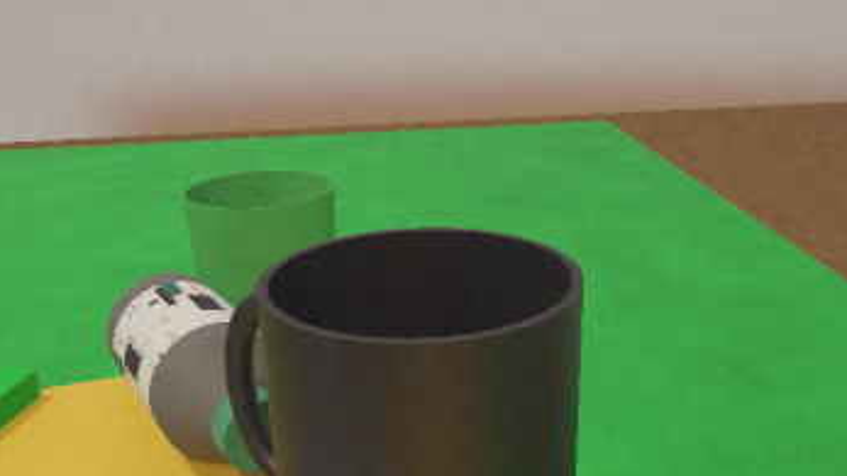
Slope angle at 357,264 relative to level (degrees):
90
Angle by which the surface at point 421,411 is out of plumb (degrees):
0
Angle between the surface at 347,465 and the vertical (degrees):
0
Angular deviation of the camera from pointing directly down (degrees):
72
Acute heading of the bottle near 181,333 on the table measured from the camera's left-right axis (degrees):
59
